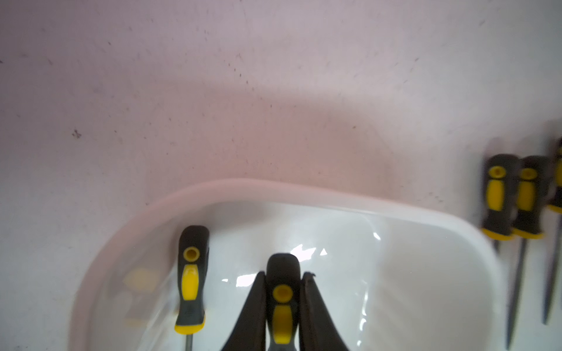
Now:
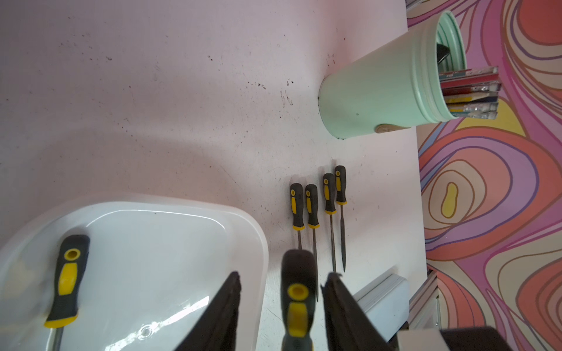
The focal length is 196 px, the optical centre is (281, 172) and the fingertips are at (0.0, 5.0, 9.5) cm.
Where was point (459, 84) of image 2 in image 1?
out of view
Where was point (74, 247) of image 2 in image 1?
[192, 245]
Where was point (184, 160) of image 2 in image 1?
[318, 118]
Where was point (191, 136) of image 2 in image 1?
[328, 75]
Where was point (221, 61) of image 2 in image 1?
out of view
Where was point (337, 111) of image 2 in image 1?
out of view
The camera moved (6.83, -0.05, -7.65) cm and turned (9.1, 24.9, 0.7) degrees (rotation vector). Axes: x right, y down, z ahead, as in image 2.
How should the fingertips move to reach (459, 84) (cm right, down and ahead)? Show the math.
In image 1: out of view, so can't triangulate
Depth ~ 20.1 cm
Right of the camera ~ 18.3 cm
Down from the camera ~ -8.5 cm
From the fingertips = (right, down, depth) - fingertips = (18.3, -8.5, 20.1) - (0.0, 5.0, 9.5) = (18.3, -13.5, 10.6) cm
Between the fingers? no
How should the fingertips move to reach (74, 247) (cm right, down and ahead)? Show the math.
In image 1: (192, 245)
Lens distortion: small
Corrected for the turn = (192, 245) rotated by (-9.1, -24.9, -0.7) degrees = (35, 327)
Parallax in y = 327 - 247 = 80 px
Pixels from centre = 327 - 172 = 155 px
Depth = (focal length * move down - pixels from centre * move ahead) / parallax = (196 * (-0.05) - 155 * (-7.65)) / 80 = (-9.8 - (-1185.75)) / 80 = 1175.95 / 80 = 14.7 cm
Right of the camera ~ -15.6 cm
Down from the camera ~ 5.3 cm
From the fingertips = (right, down, depth) - fingertips = (-15.6, 5.3, 14.7) - (0.0, 5.0, 9.5) = (-15.6, 0.3, 5.2) cm
Between the fingers? no
